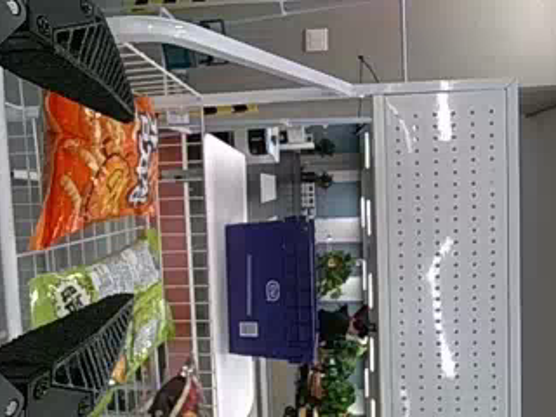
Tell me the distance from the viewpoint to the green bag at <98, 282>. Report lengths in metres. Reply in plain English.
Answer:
About 0.38 m from the camera.
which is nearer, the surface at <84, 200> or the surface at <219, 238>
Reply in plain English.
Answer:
The surface at <84, 200> is closer to the camera.
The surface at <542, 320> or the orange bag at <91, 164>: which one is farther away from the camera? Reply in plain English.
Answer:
The surface at <542, 320> is the farther one.
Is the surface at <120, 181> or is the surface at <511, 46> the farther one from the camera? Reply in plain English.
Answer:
The surface at <511, 46> is further away.
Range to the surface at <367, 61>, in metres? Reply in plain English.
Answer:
2.12 m from the camera.
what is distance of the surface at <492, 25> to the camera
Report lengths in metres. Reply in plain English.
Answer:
Its depth is about 2.00 m.
